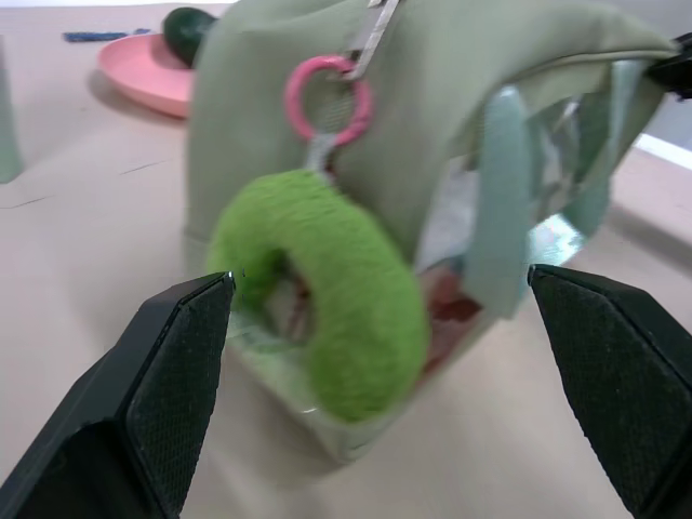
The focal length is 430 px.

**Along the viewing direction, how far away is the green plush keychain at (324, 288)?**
Roughly 10.1 cm.

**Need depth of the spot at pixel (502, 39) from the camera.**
Roughly 11.7 cm.

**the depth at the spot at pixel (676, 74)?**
Roughly 22.8 cm.

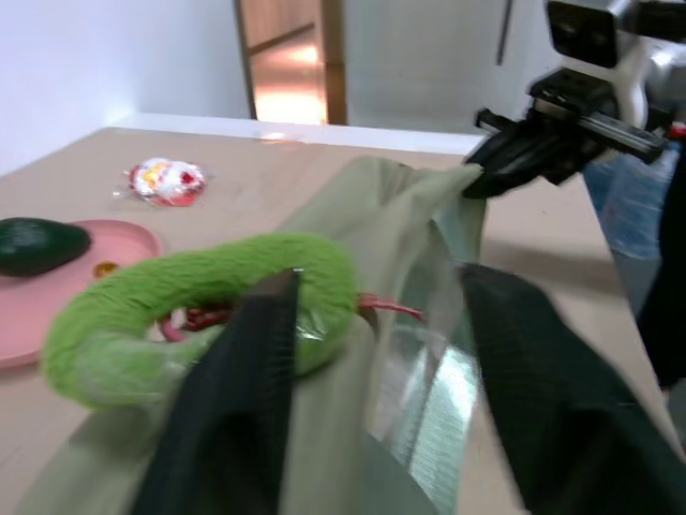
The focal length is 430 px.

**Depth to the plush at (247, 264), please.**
Roughly 11.4 cm.

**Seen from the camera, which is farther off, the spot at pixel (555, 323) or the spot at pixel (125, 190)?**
The spot at pixel (125, 190).

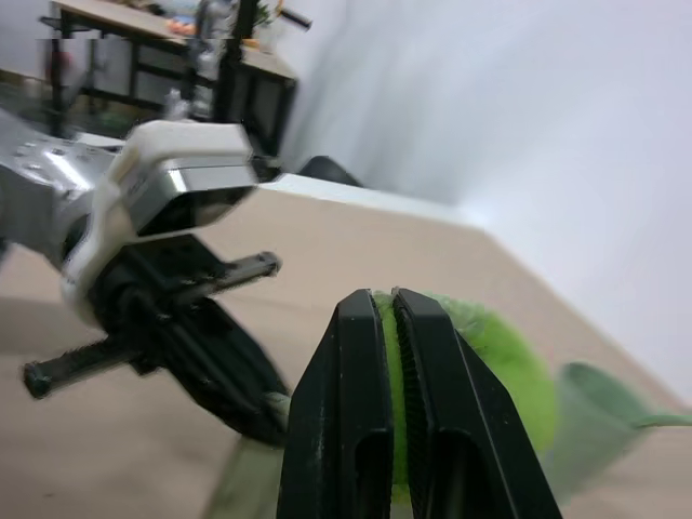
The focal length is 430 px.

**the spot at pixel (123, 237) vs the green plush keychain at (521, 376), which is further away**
The spot at pixel (123, 237).

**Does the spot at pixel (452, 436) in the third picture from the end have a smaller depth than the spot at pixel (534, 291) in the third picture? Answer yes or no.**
Yes.

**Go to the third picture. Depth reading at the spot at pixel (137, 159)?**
Roughly 14.8 cm.

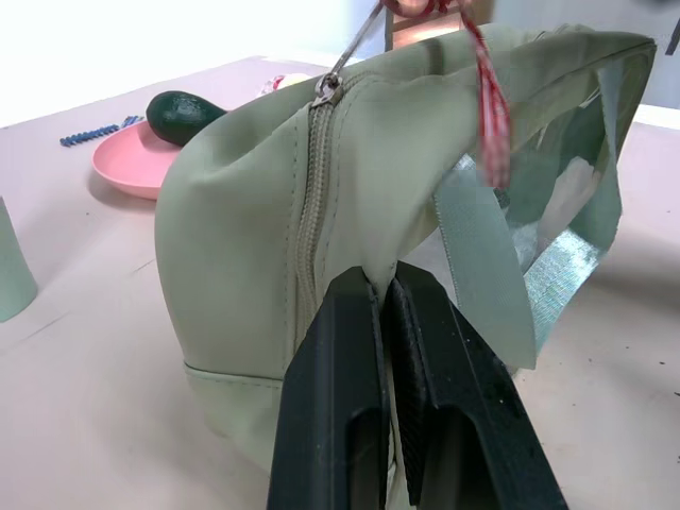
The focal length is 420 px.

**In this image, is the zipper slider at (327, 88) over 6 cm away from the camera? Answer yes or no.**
Yes.

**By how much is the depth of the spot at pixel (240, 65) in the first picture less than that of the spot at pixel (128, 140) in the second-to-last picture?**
3.4 cm.

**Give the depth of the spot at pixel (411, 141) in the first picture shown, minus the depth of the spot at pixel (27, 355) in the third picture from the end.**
-19.0 cm.

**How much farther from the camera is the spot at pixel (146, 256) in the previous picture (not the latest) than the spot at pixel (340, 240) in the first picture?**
7.6 cm.

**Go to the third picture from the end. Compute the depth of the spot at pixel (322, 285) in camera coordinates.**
Roughly 11.0 cm.

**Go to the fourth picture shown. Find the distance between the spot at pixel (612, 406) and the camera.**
Roughly 20.9 cm.

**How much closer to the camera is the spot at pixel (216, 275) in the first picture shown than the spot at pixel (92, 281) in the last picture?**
18.7 cm.

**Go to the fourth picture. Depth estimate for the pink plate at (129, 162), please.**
Roughly 42.7 cm.

